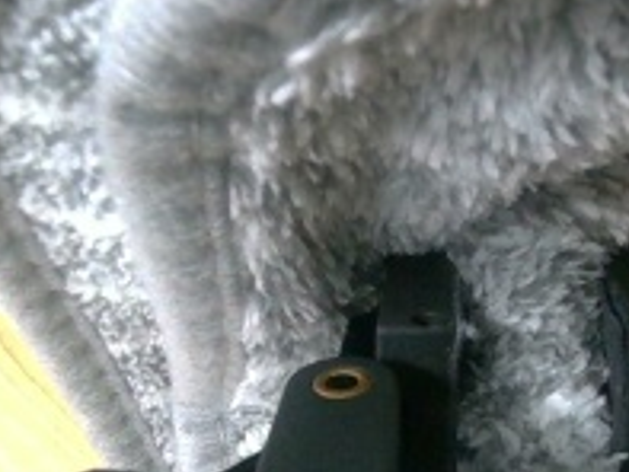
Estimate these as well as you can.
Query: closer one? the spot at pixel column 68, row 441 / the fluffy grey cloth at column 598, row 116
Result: The fluffy grey cloth at column 598, row 116.
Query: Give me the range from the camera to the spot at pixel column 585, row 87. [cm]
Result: 7.6cm.
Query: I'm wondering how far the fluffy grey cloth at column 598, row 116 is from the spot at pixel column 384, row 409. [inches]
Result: 1.6in.
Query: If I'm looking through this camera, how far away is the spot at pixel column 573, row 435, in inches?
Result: 3.1in.
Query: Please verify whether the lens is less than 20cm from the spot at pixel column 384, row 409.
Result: Yes.
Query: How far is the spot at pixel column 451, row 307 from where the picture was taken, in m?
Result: 0.080m.
